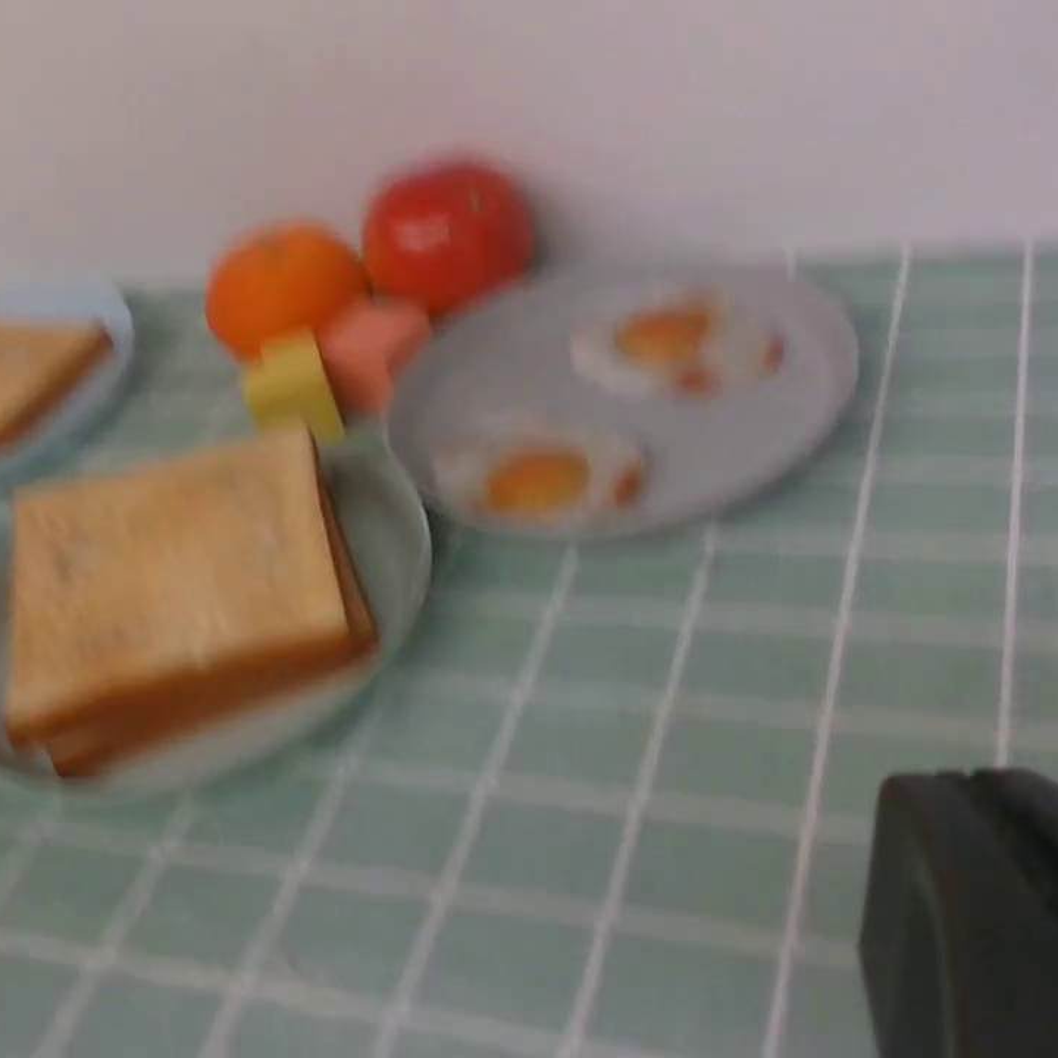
(1) What does the toast at <187, 600> measure across, in mm?
Solution: Around 113 millimeters, I'd say.
